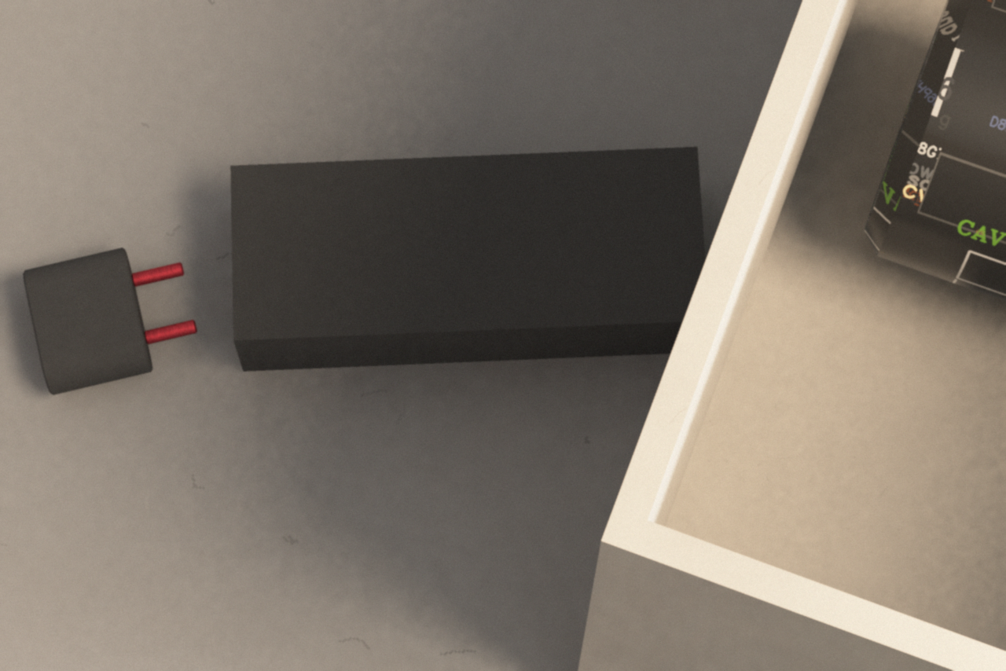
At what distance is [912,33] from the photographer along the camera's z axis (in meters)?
0.87

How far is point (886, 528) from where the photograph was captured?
0.83 metres

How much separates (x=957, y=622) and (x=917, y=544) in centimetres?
2.6

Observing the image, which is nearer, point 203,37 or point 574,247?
point 574,247

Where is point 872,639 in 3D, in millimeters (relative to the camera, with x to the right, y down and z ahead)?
(80, 66, 597)

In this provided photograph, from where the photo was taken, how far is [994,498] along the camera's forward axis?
2.719 feet

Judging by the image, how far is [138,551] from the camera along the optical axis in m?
0.83

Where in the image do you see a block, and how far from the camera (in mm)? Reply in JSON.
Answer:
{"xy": [464, 258], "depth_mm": 818}

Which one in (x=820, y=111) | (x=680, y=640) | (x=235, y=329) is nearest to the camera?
(x=680, y=640)

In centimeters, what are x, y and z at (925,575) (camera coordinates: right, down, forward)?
(12.7, 7.2, 82.2)

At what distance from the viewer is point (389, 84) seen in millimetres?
870

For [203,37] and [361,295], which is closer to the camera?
[361,295]

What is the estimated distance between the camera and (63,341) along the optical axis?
0.83 m

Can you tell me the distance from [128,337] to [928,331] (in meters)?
0.24

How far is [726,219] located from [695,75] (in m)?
0.25

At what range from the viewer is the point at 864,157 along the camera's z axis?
2.822 feet

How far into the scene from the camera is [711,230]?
85.6 cm

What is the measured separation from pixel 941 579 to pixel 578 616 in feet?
0.36
